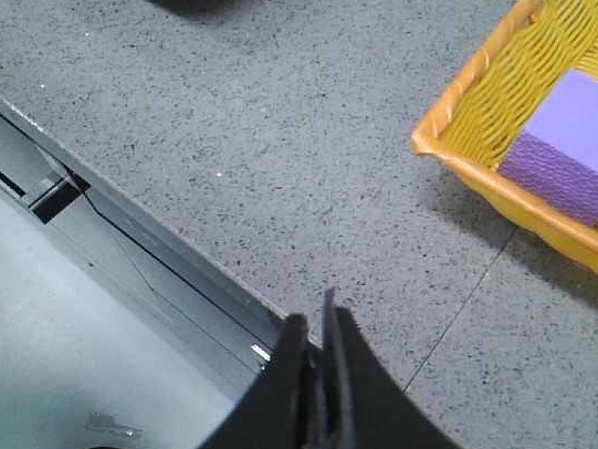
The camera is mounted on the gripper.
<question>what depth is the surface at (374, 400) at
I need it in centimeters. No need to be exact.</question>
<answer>Estimated at 8 cm.</answer>
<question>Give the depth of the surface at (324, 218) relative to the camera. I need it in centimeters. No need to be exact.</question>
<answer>Depth: 35 cm.</answer>
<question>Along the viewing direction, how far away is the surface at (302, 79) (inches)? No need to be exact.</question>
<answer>About 16 in from the camera.</answer>
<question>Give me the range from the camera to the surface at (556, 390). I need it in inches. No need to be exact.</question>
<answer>Somewhere near 11 in.</answer>
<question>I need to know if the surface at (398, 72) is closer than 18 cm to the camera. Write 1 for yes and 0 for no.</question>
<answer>0</answer>
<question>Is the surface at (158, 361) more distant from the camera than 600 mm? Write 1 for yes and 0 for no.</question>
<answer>1</answer>
